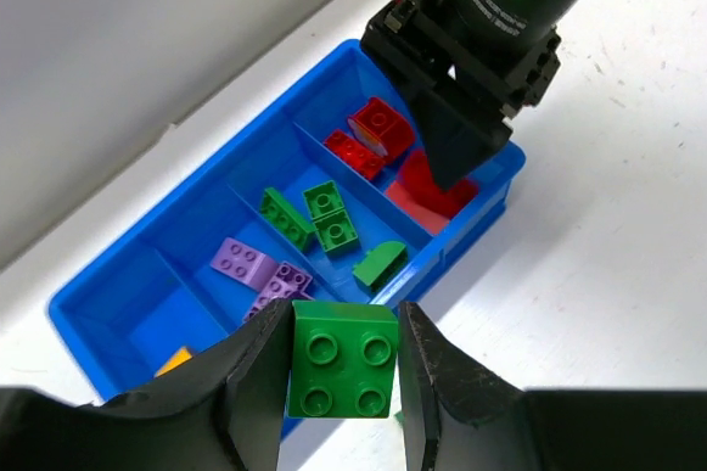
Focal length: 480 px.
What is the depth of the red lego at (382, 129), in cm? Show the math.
Actual span ≈ 5.5 cm
Endpoints: (362, 109), (404, 151)
Apparent span = sqrt((404 - 362)^2 + (151 - 109)^2) = 59 px
Distance from the camera = focal length * actual span / apparent span = 480 * 5.5 / 59 = 44.7 cm
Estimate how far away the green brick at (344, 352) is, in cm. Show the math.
Actual span ≈ 3.3 cm
Endpoints: (340, 418), (347, 304)
Apparent span = sqrt((347 - 340)^2 + (418 - 304)^2) = 114 px
Distance from the camera = focal length * actual span / apparent span = 480 * 3.3 / 114 = 13.9 cm
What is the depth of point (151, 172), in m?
0.51
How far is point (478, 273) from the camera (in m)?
0.42
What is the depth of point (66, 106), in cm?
44.5
